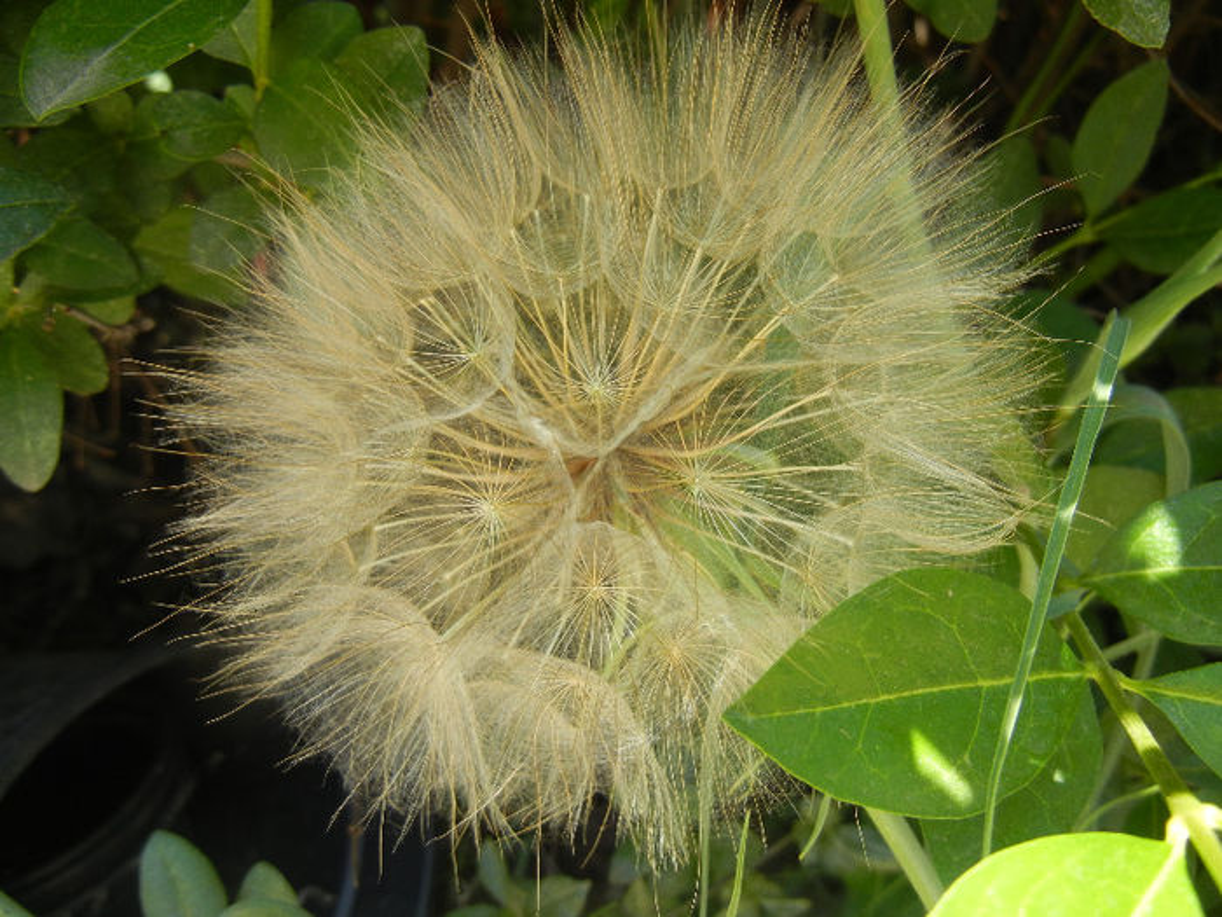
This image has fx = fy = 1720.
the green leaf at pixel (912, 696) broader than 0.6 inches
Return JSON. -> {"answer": true}
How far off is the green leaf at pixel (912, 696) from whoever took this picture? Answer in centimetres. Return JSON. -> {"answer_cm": 18.4}
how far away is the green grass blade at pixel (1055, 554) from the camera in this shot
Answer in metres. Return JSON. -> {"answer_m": 0.172}
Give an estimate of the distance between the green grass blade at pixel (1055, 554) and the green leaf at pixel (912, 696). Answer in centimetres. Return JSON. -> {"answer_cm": 2.3}
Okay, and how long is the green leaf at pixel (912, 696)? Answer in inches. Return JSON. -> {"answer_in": 1.5}
